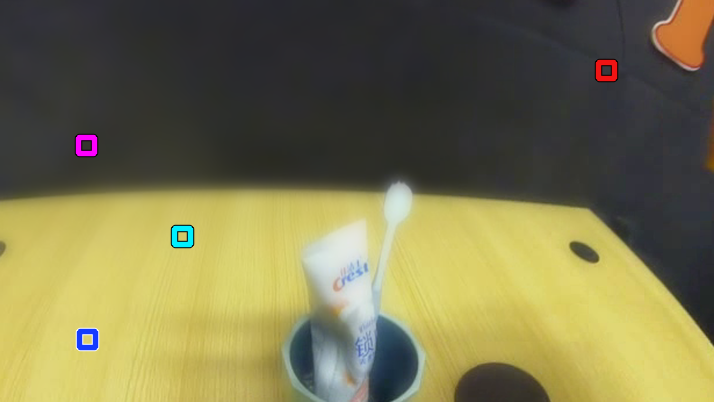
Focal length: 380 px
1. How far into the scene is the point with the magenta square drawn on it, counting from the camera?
38.6 cm
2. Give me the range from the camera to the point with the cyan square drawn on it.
39.7 cm
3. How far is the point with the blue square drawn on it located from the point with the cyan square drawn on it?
18.0 cm
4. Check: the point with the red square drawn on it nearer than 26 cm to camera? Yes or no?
no
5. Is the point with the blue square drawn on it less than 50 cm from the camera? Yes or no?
yes
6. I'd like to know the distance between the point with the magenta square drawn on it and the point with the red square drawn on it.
71.3 cm
